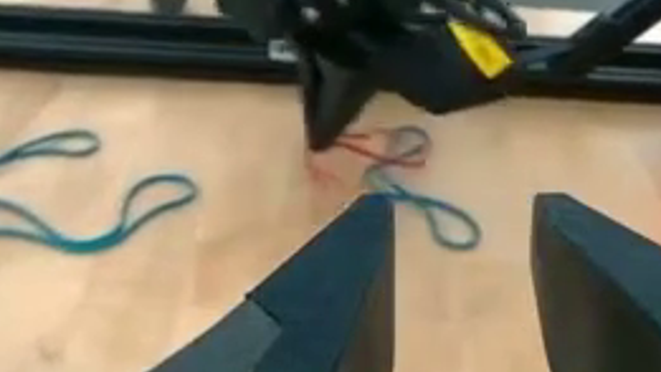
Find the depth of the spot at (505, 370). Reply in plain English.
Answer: Estimated at 0.383 meters.
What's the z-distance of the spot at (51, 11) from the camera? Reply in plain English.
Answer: 0.636 meters from the camera.
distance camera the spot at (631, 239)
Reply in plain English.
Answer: Estimated at 0.089 meters.
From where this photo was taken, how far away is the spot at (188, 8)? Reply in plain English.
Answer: 0.680 meters from the camera.
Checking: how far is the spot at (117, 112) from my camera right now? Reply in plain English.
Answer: About 0.555 meters.
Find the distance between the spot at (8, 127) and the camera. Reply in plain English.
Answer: 0.533 meters, roughly.
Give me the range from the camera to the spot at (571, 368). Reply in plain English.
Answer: Roughly 0.090 meters.
